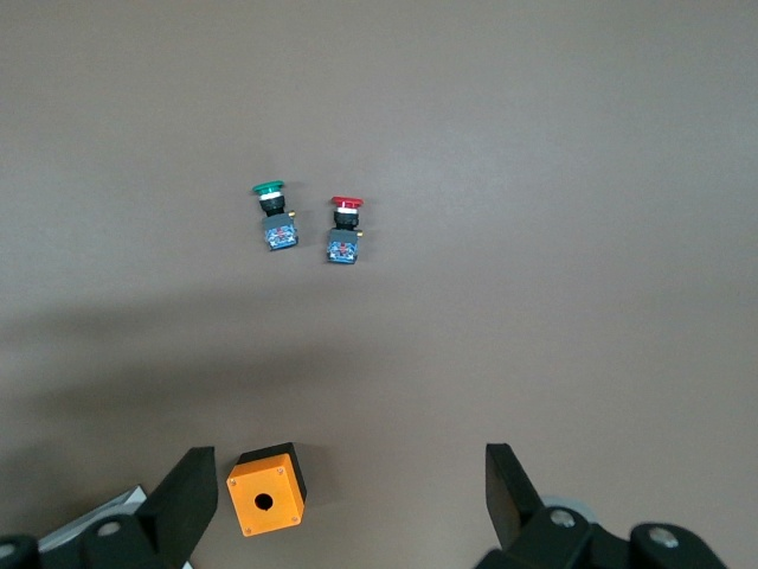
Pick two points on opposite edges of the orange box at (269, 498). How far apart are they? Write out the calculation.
True size ≈ 9.7 cm
Edges: (257, 451), (277, 529)
Apparent size = sqrt((277 - 257)^2 + (529 - 451)^2) = 81 px
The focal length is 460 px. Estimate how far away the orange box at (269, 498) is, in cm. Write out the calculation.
Distance = focal length * true size / apparent size = 460 * 9.7 / 81 = 55.1 cm
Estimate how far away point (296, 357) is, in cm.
59.0
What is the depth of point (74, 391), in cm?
58.9
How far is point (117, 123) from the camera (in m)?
0.545
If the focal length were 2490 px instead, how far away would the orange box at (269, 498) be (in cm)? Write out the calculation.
Distance = focal length * true size / apparent size = 2490 * 9.7 / 81 = 298.2 cm
